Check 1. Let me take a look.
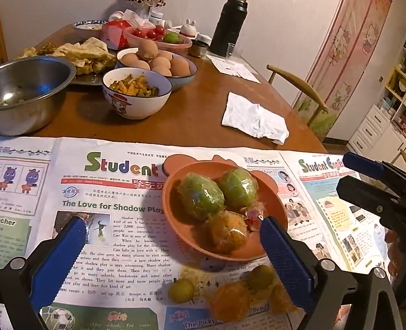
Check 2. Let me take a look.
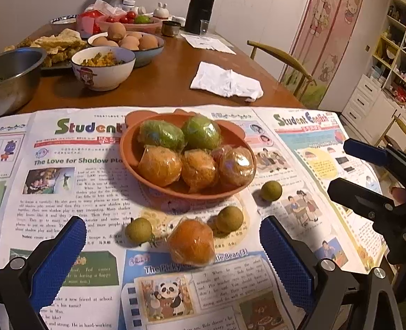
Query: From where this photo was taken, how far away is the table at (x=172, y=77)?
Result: 42.6 cm
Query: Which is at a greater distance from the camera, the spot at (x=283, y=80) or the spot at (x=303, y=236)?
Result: the spot at (x=283, y=80)
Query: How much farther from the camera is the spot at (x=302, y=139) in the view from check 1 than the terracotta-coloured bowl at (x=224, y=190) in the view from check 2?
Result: 27.6 cm
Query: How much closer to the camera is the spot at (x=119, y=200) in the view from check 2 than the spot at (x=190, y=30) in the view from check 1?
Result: 51.2 cm
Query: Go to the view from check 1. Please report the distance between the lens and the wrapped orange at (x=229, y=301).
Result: 15.2 cm
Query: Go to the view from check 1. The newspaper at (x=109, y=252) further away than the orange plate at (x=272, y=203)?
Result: no
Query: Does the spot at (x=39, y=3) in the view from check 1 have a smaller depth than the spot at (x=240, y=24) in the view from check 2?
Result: yes
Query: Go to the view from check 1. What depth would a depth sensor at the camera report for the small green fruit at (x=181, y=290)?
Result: 16.2 cm
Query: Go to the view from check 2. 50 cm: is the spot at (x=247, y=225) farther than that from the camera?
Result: no
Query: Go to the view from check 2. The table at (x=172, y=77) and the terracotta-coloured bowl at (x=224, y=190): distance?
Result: 30.5 cm
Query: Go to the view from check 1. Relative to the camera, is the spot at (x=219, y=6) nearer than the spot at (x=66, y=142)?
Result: no
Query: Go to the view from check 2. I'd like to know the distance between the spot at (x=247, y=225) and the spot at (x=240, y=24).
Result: 140.8 cm
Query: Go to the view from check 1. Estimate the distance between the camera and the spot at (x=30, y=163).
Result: 20.5 cm
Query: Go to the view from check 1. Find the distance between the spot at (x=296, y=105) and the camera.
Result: 180.0 cm
